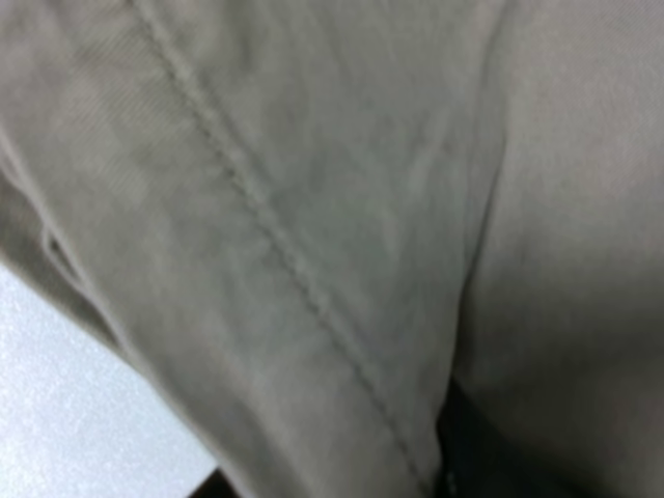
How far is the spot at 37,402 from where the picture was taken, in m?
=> Approximately 0.132m.
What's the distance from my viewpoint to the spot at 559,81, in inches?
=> Depth: 4.9in.
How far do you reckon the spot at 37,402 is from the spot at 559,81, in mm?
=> Somewhere around 124mm.
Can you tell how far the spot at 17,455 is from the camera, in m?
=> 0.133m from the camera.
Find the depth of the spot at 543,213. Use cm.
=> Somewhere near 12.5cm.
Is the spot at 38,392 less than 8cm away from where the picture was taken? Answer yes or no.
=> no
